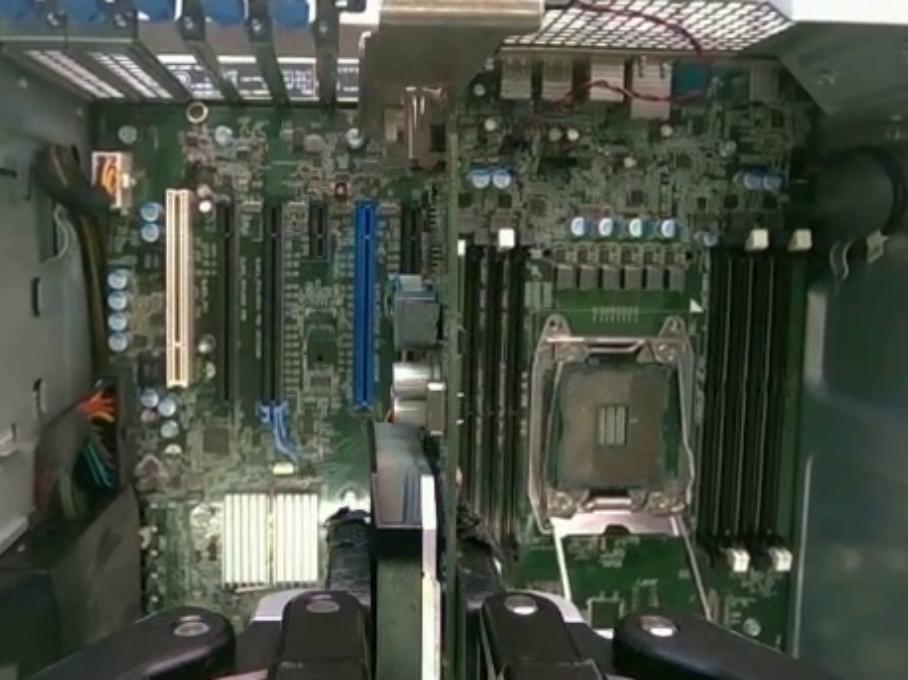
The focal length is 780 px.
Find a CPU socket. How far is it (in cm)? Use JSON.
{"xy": [611, 399], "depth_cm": 36.1}
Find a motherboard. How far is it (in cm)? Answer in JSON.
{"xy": [605, 240], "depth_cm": 35.6}
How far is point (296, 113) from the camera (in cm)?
34.7
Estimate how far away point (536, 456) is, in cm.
36.1
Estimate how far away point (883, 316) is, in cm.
31.6
